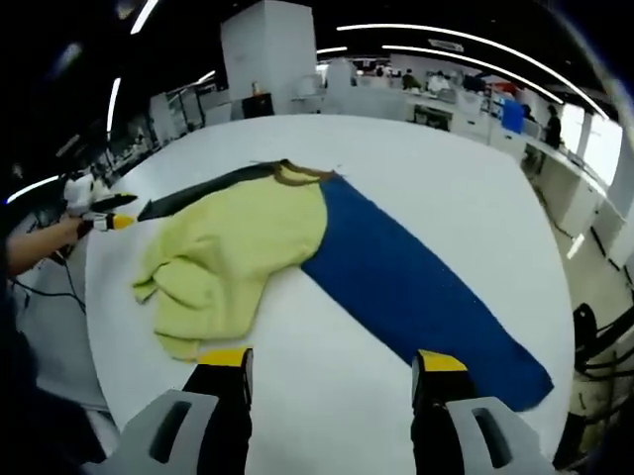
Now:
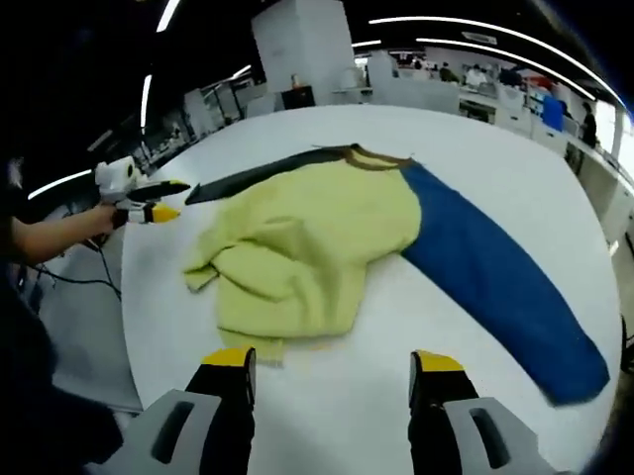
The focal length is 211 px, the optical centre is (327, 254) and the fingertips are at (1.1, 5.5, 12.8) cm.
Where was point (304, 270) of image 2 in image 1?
[218, 284]
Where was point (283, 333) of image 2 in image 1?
[201, 336]
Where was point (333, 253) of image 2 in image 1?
[236, 269]
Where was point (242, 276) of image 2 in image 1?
[174, 289]
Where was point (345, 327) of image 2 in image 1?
[241, 331]
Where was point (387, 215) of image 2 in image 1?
[294, 230]
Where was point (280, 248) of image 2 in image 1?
[205, 264]
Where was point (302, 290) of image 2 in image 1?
[214, 301]
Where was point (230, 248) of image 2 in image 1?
[166, 265]
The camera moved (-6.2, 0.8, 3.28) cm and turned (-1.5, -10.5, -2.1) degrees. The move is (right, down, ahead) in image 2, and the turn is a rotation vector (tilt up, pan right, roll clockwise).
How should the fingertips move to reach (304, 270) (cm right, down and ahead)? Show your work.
In image 1: (218, 284)
Lens distortion: too large to triangulate
Estimated depth ≈ 20.6 cm
Right of the camera = (x - centre x) · depth / focal length = (304 - 327) · 20.6 / 211 = -2.2 cm
Down from the camera = (y - centre y) · depth / focal length = (270 - 254) · 20.6 / 211 = 1.6 cm
Offset = (right, down, depth) - fingertips = (-2.2, 1.6, 20.6) - (1.1, 5.5, 12.8) = (-3.3, -3.9, 7.8) cm
Between the fingers? no
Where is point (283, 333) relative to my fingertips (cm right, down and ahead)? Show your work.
In image 1: (201, 336)
Lens distortion: too large to triangulate
Estimated depth ≈ 16.2 cm
Right of the camera ≈ -3.6 cm
Down from the camera ≈ 6.5 cm
Offset = (right, down, depth) - fingertips = (-3.6, 6.5, 16.2) - (1.1, 5.5, 12.8) = (-4.7, 1.0, 3.4) cm
Between the fingers? no
